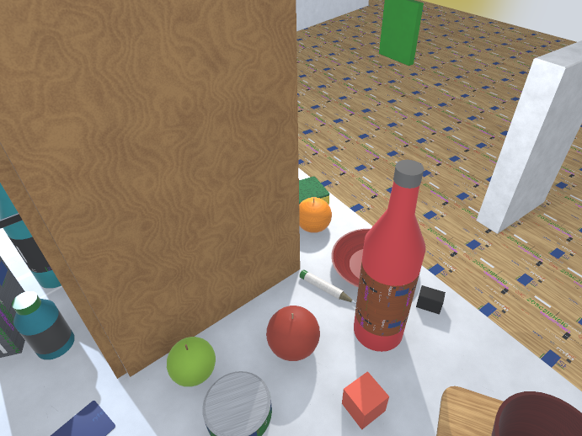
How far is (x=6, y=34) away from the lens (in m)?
0.30

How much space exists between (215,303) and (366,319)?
8.91 inches

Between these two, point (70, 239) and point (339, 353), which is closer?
point (70, 239)

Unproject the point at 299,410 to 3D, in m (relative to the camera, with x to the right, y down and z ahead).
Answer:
(0.012, 0.253, 0.543)

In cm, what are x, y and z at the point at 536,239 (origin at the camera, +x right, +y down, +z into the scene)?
(116.8, 10.2, 189.7)

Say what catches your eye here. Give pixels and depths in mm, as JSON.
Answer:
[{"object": "cube", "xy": [365, 400], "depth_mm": 509}, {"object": "can", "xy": [237, 409], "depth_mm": 513}, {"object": "bottle", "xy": [391, 264], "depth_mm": 481}, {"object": "block", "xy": [430, 300], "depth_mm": 634}]

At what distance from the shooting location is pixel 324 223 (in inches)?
30.10

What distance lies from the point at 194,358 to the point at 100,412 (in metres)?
0.14

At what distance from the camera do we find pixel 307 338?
557mm

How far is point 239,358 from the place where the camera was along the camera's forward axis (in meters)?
0.60

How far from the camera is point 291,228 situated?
25.59 inches

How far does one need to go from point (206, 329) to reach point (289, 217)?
0.21 metres

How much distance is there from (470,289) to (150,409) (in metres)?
1.47

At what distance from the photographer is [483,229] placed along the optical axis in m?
1.96

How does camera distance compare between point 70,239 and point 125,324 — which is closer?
point 70,239

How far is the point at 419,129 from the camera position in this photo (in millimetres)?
2710

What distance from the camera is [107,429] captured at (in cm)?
53.4
